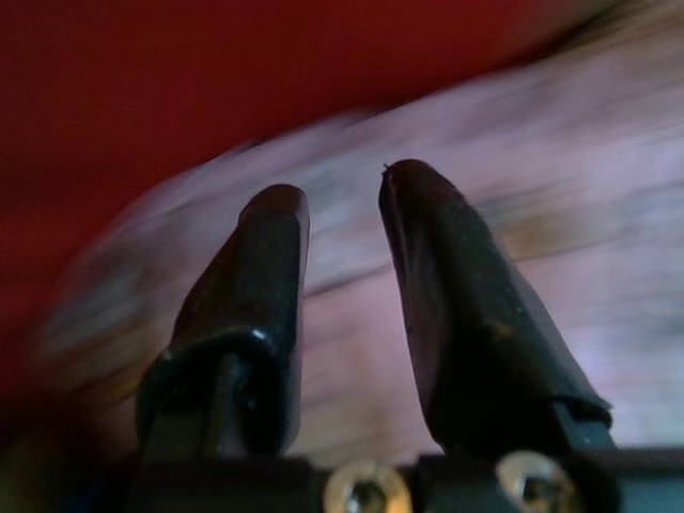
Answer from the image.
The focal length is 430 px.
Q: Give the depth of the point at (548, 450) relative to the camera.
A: 6.7 centimeters
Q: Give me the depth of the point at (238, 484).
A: 5.4 centimeters
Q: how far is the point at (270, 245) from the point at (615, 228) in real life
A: 37.5 centimeters
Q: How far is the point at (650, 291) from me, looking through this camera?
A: 34.3 centimeters
